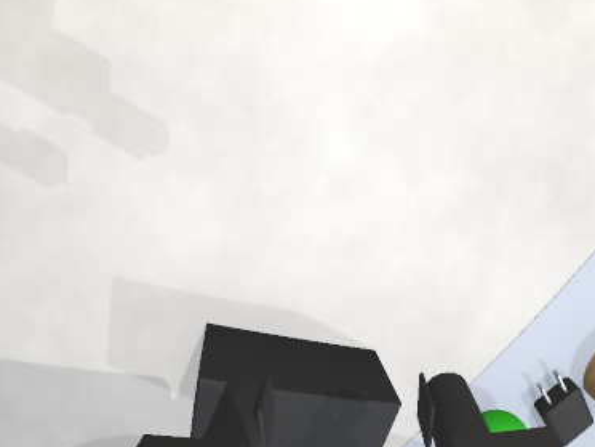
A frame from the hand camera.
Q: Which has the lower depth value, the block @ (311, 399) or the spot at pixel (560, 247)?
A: the block @ (311, 399)
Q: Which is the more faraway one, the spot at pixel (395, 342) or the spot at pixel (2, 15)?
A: the spot at pixel (395, 342)
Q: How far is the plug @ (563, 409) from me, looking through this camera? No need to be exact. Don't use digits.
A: twenty-three centimetres
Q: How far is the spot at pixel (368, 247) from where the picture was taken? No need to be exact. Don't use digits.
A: twenty centimetres
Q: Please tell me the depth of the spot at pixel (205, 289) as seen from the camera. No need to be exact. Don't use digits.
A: twenty centimetres
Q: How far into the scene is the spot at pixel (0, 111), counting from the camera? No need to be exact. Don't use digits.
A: seventeen centimetres
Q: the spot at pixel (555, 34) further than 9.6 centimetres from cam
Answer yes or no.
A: yes
